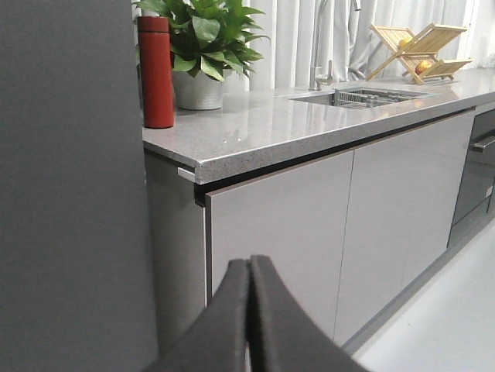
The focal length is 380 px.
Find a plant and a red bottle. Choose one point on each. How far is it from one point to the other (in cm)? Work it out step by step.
Plant: at (206, 32), depth: about 100.4 cm
Red bottle: at (157, 69), depth: about 85.0 cm
Offset in the image plane: about 16.8 cm
Depth offset = 100.4 - 85.0 = 15.4 cm
Total distance = sqrt(offset in the image plane^2 + depth offset^2) = sqrt(16.8^2 + 15.4^2) = 22.8 cm
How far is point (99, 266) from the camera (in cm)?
63.7
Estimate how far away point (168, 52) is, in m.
0.86
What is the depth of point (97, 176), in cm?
59.4
